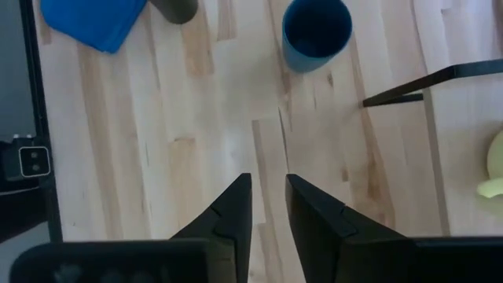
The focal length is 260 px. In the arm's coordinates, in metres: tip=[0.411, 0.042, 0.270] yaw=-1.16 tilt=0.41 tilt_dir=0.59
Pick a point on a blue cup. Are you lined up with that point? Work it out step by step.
Blue cup: at (317, 19)
Where the gripper would land: (271, 162)
Error right in the image ≈ 0.059 m
Error up in the image ≈ 0.188 m
Image right, in the arm's axes = (cos(yaw), sin(yaw)) = (cos(-1.16), sin(-1.16)) = (0.399, -0.917)
Image up, in the arm's axes = (-sin(yaw), cos(yaw)) = (0.917, 0.399)
Move = error right · image right + error up · image up = 0.059 · (0.399, -0.917) + 0.188 · (0.917, 0.399) = (0.196, 0.021) m
Target = tip + move = (0.411, 0.042) + (0.196, 0.021) = (0.607, 0.063) m
Distance to move = √(0.196² + 0.021²) = 0.197 m
Lined up (within 0.02 m)? 0.197 ≥ 0.02, so no
